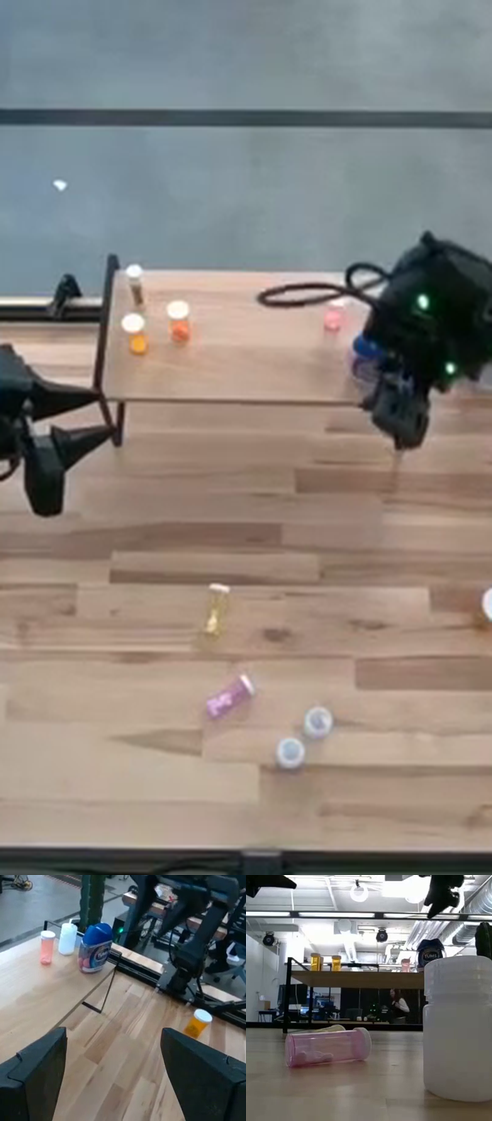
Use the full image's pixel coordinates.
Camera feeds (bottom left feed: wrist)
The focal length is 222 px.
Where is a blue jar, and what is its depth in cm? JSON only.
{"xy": [96, 947], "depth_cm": 41.1}
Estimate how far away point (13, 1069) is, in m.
0.064
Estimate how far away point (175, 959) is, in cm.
67.5
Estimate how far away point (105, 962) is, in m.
0.463
